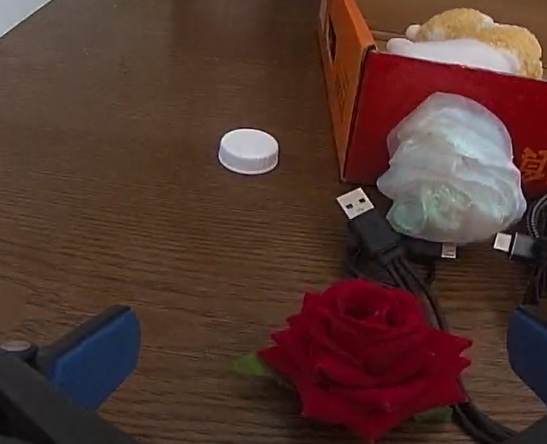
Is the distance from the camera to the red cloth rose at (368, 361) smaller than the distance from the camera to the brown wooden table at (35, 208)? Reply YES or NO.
YES
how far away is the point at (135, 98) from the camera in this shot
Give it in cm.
33.5
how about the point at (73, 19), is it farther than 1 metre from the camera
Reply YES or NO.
NO
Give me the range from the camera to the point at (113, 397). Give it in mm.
177
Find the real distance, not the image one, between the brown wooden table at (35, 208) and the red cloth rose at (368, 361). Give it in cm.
16.5
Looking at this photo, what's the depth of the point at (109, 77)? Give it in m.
0.357
